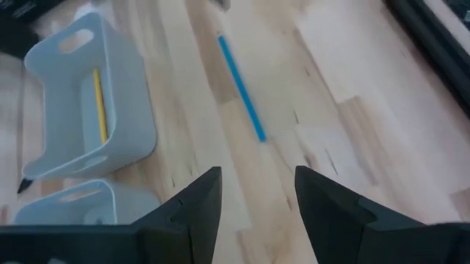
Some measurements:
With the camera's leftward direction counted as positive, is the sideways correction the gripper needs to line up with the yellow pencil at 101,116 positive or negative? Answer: Positive
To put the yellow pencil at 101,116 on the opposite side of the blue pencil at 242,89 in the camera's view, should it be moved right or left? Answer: Right
